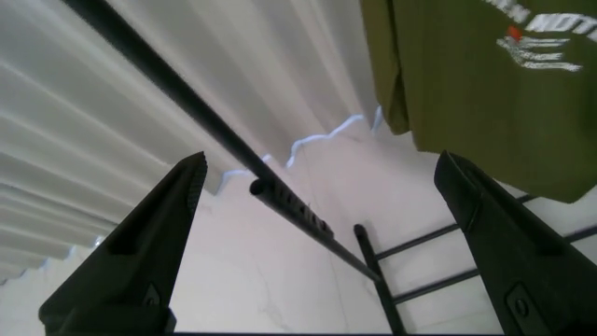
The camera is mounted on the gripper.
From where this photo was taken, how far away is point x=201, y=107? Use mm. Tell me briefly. 299 mm.
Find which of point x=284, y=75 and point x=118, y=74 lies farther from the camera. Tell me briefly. Point x=284, y=75, I'd say.
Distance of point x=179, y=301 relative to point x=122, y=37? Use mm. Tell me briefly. 1325 mm or so.
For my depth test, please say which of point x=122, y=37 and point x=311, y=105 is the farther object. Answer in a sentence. Point x=311, y=105 is further.
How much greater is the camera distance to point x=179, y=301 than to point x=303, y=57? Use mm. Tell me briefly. Close to 255 mm.
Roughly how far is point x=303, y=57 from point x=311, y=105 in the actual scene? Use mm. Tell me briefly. Best guess: 229 mm.
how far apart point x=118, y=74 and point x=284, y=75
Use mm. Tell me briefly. Roughly 545 mm.
